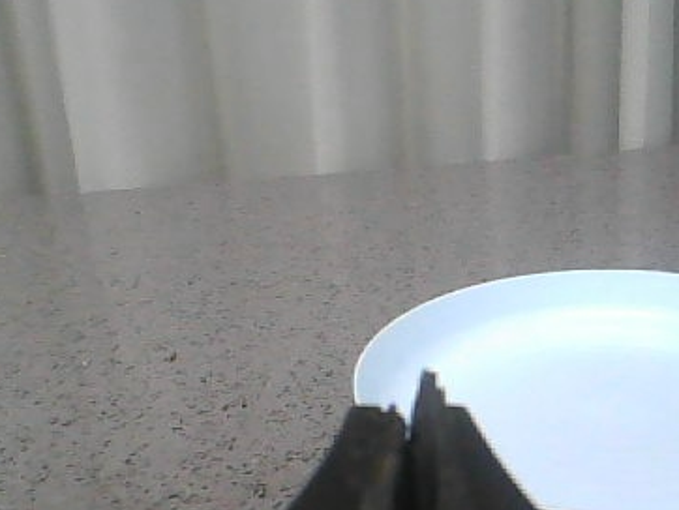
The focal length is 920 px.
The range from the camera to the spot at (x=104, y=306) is 47.6 centimetres.
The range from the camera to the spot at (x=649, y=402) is 32.8 centimetres.
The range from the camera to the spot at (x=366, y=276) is 48.4 centimetres.
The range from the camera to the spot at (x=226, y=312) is 45.2 centimetres.
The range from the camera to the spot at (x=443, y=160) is 72.8 centimetres.
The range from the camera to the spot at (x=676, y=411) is 31.9 centimetres.
